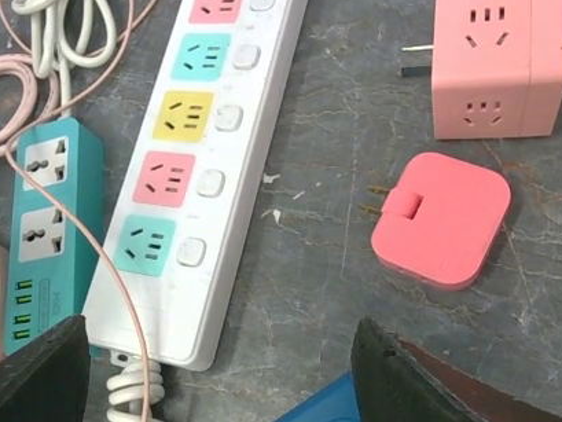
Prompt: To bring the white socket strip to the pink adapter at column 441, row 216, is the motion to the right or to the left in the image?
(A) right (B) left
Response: A

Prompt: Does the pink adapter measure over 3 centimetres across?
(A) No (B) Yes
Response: B

